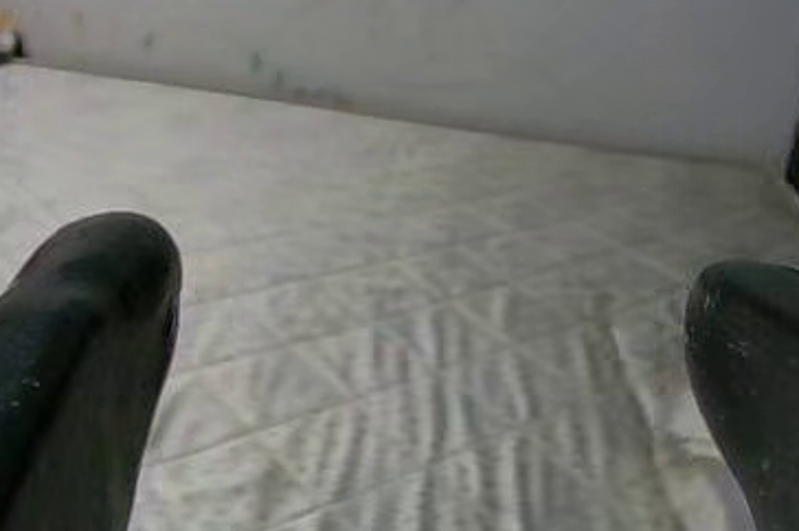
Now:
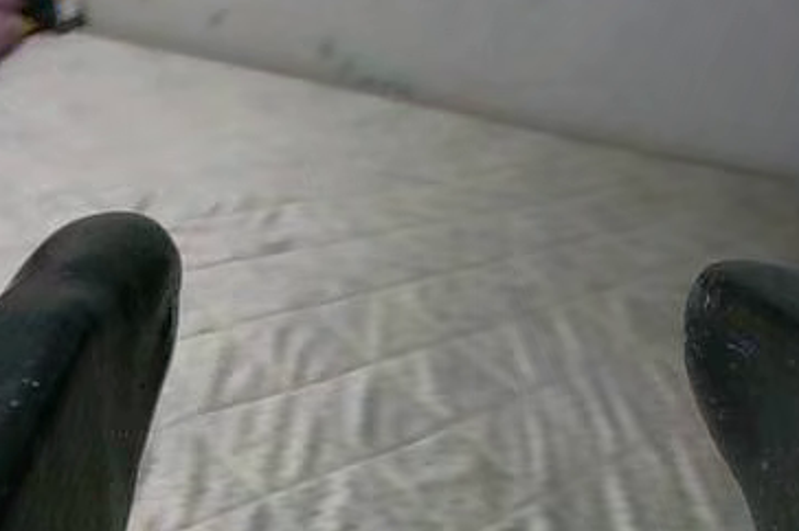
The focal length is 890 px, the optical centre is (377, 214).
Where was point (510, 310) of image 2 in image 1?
[370, 314]
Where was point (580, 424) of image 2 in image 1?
[404, 430]
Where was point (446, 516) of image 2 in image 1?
[209, 530]
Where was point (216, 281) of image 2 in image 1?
hidden
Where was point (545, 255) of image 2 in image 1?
[433, 256]
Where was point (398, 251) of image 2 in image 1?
[267, 258]
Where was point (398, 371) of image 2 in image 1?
[216, 380]
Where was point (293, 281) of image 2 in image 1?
hidden
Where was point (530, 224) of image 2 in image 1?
[429, 226]
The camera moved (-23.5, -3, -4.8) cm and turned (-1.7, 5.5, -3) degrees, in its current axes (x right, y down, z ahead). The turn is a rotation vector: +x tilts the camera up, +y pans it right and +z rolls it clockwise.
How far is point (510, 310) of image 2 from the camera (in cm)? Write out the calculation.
Match in image 1: (370, 314)
Lens distortion: small
With the camera's turn undone = (370, 314) rotated by (1.7, -5.5, 3) degrees = (280, 285)
Parallax in x = 280 - 510 = -230 px
Pixels from centre = 280 - 377 = -97 px
Depth = (focal length * move right - pixels from centre * move ahead) / parallax = (890 * (-23.5) - (-97) * (-4.8)) / (-230) = (-20915 - 465.6) / (-230) = -21380.6 / (-230) = 93.0 cm
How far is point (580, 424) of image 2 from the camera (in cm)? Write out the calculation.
Match in image 1: (404, 430)
Lens distortion: small
With the camera's turn undone = (404, 430) rotated by (1.7, -5.5, 3) degrees = (308, 402)
Parallax in x = 308 - 580 = -272 px
Pixels from centre = 308 - 377 = -69 px
Depth = (focal length * move right - pixels from centre * move ahead) / parallax = (890 * (-23.5) - (-69) * (-4.8)) / (-272) = (-20915 - 331.2) / (-272) = -21246.2 / (-272) = 78.1 cm
